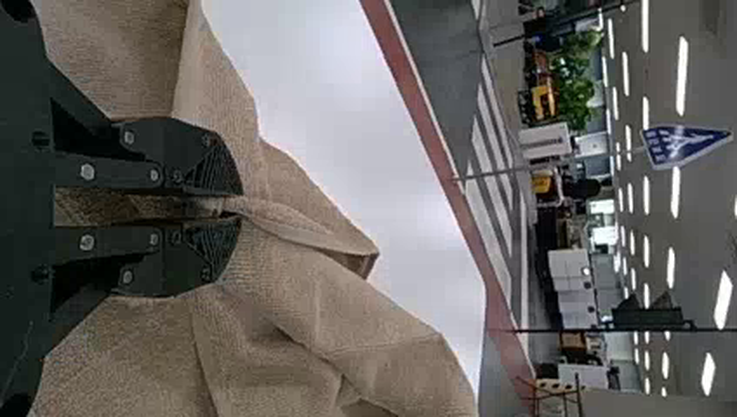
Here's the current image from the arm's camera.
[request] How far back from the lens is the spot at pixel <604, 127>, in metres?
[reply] 10.043 m
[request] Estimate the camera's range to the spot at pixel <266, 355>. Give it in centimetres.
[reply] 23.9 cm
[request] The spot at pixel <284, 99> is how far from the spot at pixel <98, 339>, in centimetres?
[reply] 22.7 cm
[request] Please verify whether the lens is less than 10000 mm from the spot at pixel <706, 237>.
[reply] yes
